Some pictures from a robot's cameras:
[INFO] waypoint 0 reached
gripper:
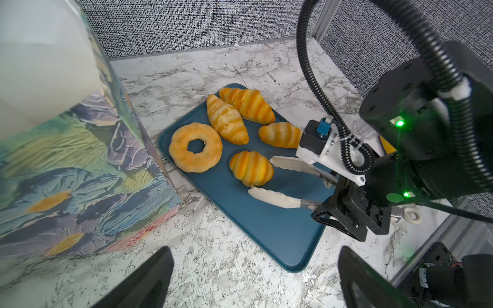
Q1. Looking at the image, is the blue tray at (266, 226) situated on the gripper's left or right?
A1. right

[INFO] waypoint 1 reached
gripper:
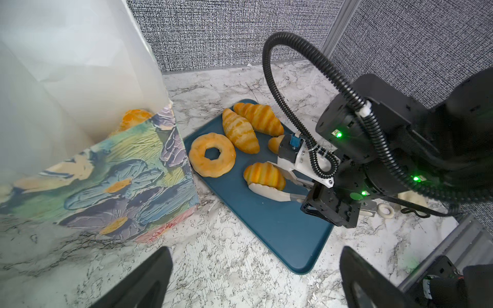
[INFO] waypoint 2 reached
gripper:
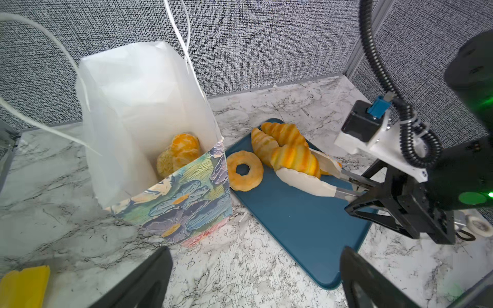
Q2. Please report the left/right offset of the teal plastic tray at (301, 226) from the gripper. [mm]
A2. right by 113

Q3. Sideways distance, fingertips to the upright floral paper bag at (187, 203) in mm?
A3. left by 82

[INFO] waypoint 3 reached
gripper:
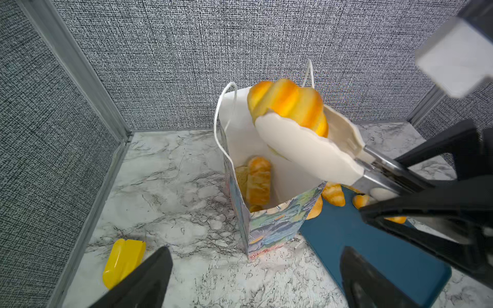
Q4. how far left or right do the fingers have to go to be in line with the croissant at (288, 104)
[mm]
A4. right by 32

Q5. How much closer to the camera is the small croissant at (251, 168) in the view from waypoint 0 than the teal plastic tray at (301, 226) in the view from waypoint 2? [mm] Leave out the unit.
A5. 58

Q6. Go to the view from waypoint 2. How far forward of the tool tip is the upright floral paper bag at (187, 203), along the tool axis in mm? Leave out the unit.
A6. 108

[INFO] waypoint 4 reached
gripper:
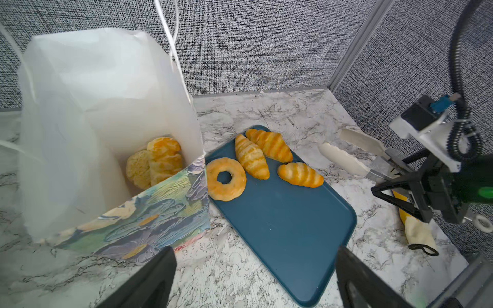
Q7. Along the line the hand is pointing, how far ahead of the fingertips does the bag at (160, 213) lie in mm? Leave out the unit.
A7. 70

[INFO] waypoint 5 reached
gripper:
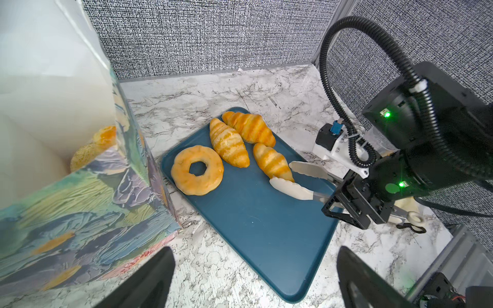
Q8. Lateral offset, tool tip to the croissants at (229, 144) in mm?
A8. left by 49

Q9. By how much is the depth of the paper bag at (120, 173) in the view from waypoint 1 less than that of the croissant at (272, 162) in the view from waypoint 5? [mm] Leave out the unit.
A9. 253

